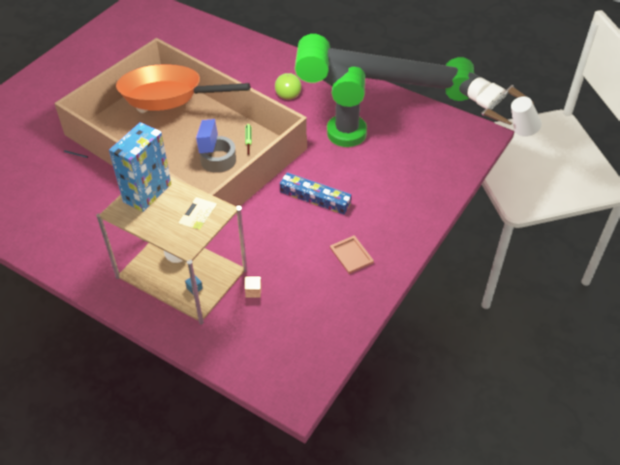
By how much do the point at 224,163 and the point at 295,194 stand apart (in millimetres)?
226

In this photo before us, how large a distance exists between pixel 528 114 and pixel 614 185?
1.542ft

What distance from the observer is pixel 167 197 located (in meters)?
1.811

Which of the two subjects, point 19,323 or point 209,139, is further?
point 19,323

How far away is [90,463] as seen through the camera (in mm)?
2303

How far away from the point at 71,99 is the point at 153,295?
70.2 cm

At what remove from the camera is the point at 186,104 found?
7.820ft

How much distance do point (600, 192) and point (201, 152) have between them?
1.223m

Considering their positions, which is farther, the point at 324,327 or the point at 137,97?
the point at 137,97

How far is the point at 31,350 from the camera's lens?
256.1 cm

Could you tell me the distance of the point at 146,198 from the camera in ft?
5.797

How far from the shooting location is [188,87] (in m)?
2.307

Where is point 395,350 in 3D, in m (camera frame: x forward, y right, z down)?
(2.556, 0.283, 0.388)

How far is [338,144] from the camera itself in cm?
225.5

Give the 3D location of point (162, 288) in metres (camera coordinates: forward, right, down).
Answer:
(1.919, -0.366, 0.138)

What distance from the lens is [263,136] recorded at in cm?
228.8

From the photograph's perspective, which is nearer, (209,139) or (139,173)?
(139,173)

